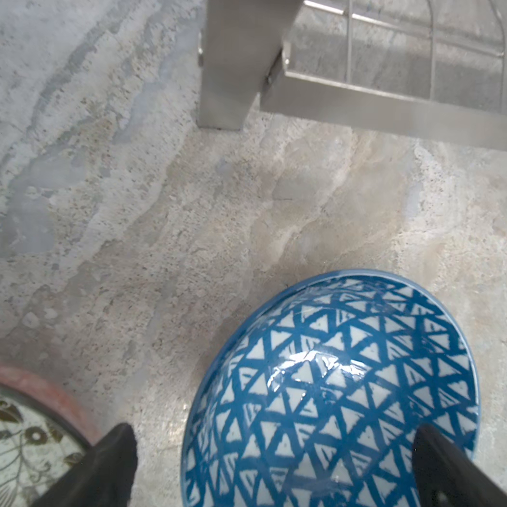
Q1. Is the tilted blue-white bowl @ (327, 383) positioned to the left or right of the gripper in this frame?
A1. Right.

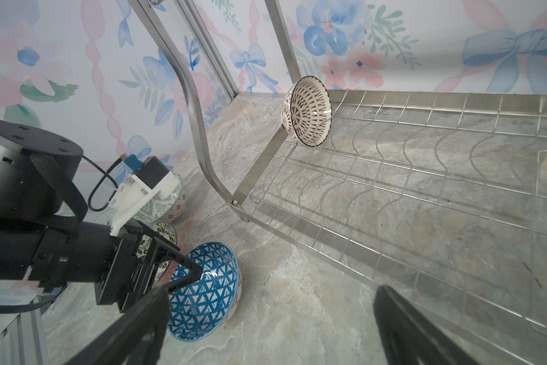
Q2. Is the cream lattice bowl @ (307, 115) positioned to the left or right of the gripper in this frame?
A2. Right.

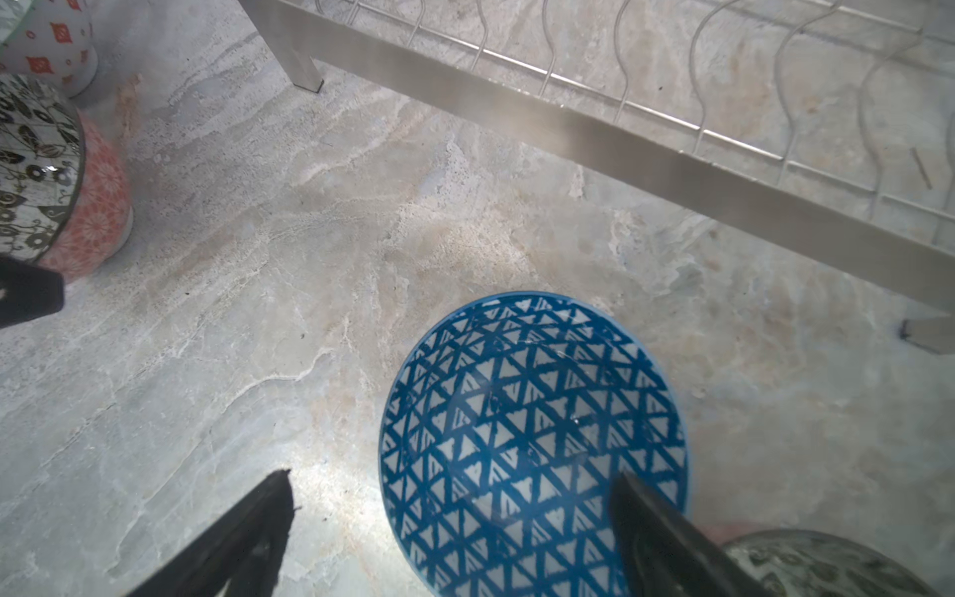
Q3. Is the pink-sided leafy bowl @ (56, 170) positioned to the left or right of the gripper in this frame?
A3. Left.

